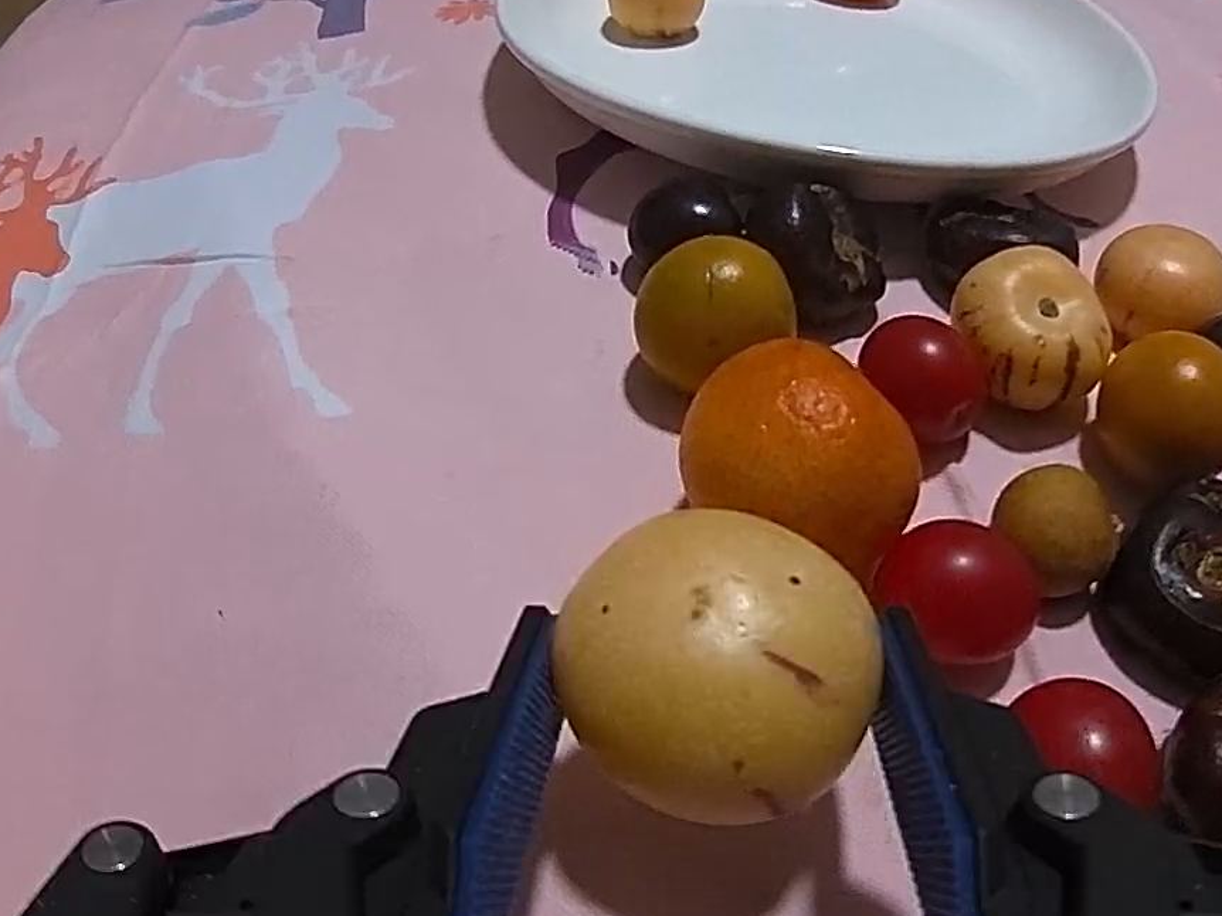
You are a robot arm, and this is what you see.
- Moving the tan fruit at pixel (1028, 311) so it sits at the white plate at pixel (990, 81): farther from the camera, or closer to the camera?
a. farther b. closer
- a. farther
- If the robot picked up the round pale-yellow smooth-skinned fruit at pixel (713, 644), would it need to carry it left or right to reach the white plate at pixel (990, 81)?
a. left b. right
- b. right
- Which direction, right or left, would a robot push the cloth at pixel (226, 471) to get it to the tan fruit at pixel (1028, 311)?
a. left b. right
- b. right
- In camera-relative terms, what left/right, up/down and forward/back movement carries the yellow fruit at pixel (1052, 509) to the position of the round pale-yellow smooth-skinned fruit at pixel (713, 644)?
a. 6.7 centimetres to the right, 0.8 centimetres down, 6.5 centimetres back b. 6.7 centimetres to the left, 0.8 centimetres down, 6.5 centimetres back
- b. 6.7 centimetres to the left, 0.8 centimetres down, 6.5 centimetres back
- Is the round pale-yellow smooth-skinned fruit at pixel (713, 644) too wide for the robot's fingers, which open to 7 centimetres?
a. Yes b. No
- b. No
